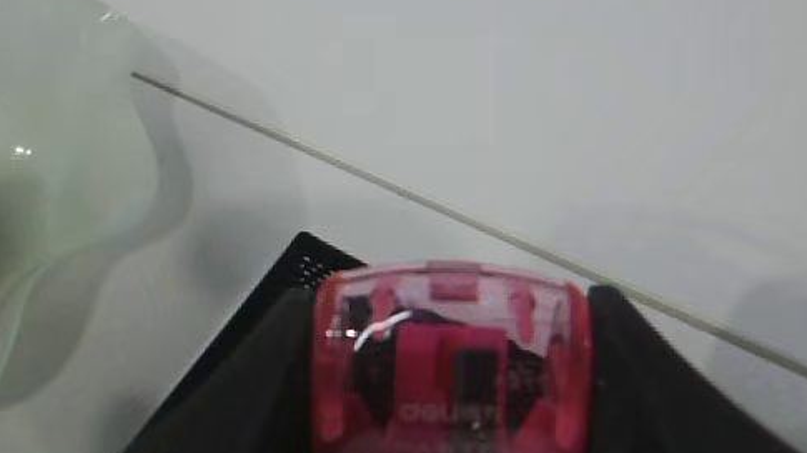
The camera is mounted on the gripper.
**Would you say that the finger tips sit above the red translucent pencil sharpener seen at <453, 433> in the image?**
Yes.

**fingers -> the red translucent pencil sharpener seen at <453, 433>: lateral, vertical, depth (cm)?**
0.1 cm right, 0.4 cm down and 2.1 cm back.

